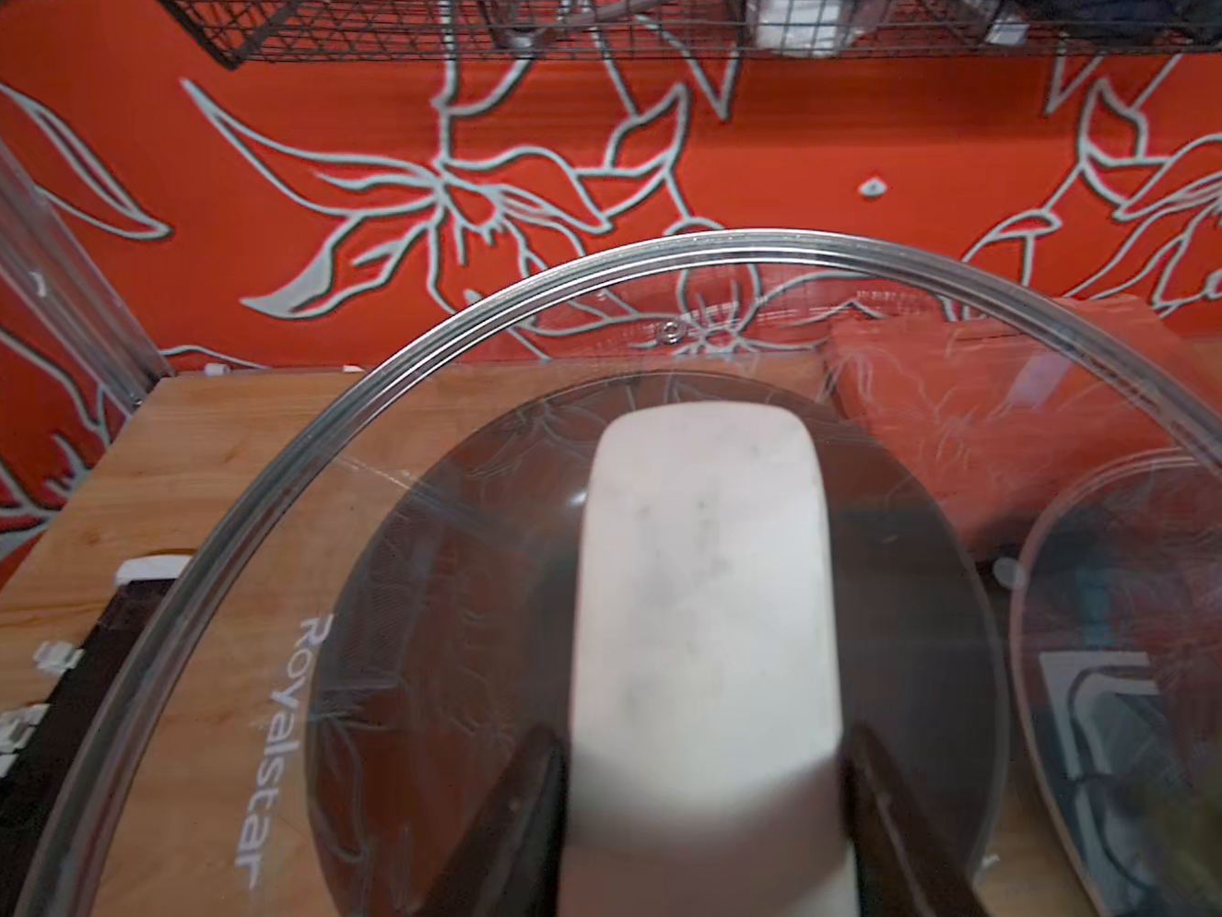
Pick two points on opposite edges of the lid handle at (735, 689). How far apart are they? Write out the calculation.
True span ~ 3.8 cm
Edge pixels: (570, 689), (840, 689)
Span in pixels = 840 - 570 = 270 px
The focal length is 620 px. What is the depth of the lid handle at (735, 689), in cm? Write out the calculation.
Depth = focal length * true span / span in pixels = 620 * 3.8 / 270 = 8.7 cm
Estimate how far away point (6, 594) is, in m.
0.393
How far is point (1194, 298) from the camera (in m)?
0.566
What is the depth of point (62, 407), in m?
0.476
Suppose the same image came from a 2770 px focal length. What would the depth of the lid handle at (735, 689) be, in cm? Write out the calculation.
Depth = focal length * true span / span in pixels = 2770 * 3.8 / 270 = 39.0 cm
